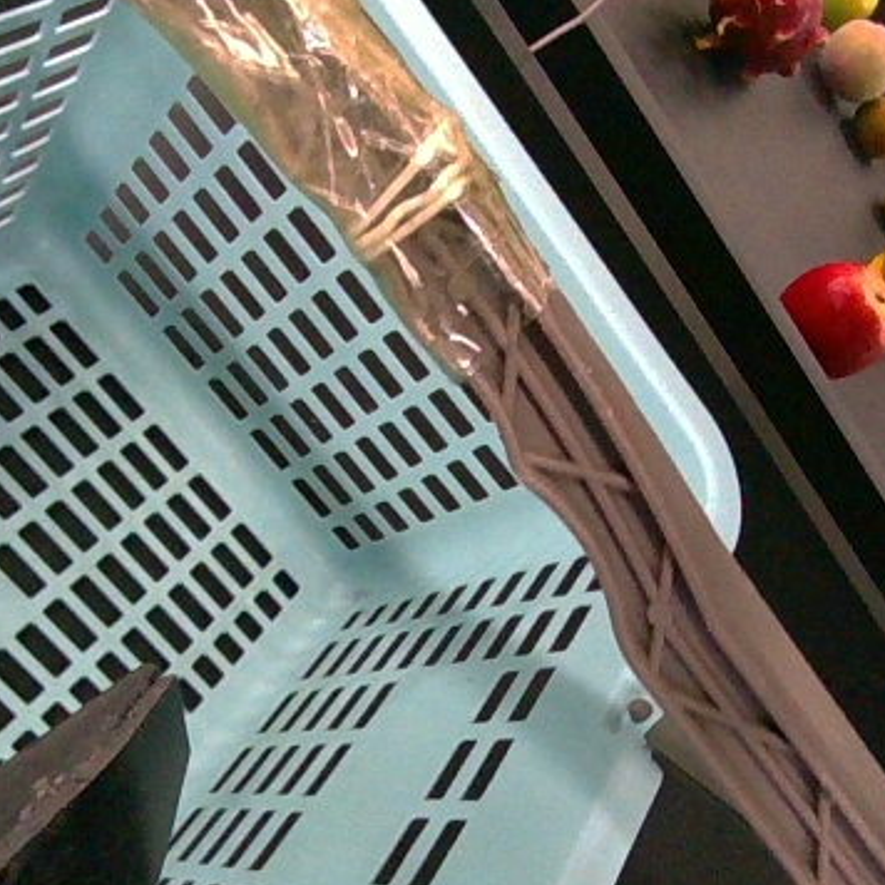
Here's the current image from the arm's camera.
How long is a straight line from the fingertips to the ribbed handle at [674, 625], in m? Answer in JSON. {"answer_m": 0.022}
